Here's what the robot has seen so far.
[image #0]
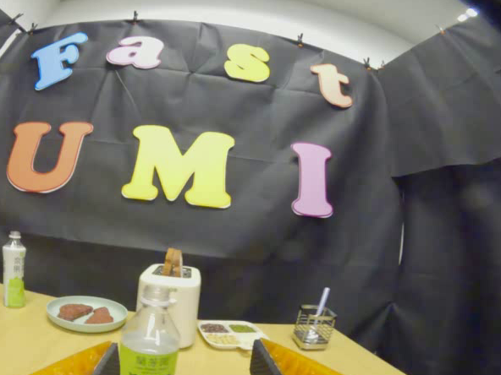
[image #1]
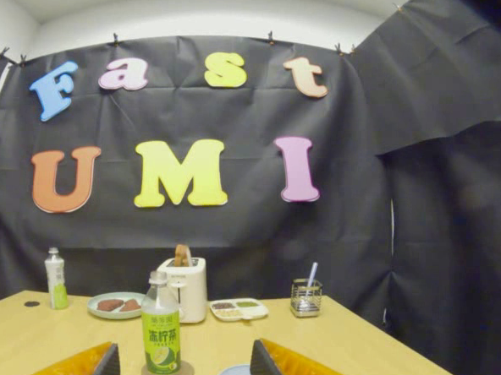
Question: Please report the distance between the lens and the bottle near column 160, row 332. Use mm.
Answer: Its depth is about 336 millimeters.

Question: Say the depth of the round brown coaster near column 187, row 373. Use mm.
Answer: It's roughly 337 millimeters from the lens.

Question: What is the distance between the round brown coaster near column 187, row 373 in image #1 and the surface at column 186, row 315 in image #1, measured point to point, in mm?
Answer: About 264 millimeters apart.

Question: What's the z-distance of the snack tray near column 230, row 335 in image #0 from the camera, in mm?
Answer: Estimated at 528 millimeters.

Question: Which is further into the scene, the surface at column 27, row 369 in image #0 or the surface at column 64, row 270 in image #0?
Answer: The more distant is the surface at column 64, row 270 in image #0.

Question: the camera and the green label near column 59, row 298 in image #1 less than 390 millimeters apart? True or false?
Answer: false

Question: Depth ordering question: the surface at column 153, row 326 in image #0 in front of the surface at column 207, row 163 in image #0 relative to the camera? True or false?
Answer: true

